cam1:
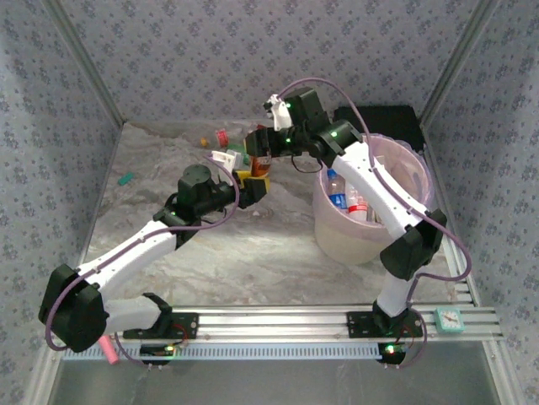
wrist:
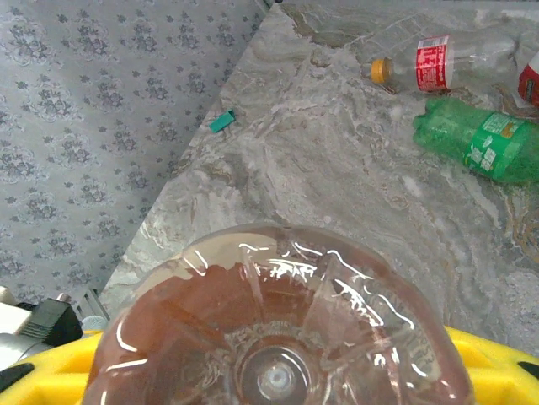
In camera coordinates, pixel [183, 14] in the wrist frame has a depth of 60 centimetres.
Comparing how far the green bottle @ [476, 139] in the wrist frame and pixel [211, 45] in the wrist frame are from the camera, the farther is pixel [211, 45] in the wrist frame.
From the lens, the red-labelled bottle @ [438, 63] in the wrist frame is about 37 centimetres away.
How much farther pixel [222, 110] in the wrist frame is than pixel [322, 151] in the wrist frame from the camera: 16 centimetres.
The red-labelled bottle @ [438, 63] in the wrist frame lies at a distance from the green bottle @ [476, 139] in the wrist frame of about 11 centimetres.
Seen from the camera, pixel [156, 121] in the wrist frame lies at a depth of 65 centimetres.
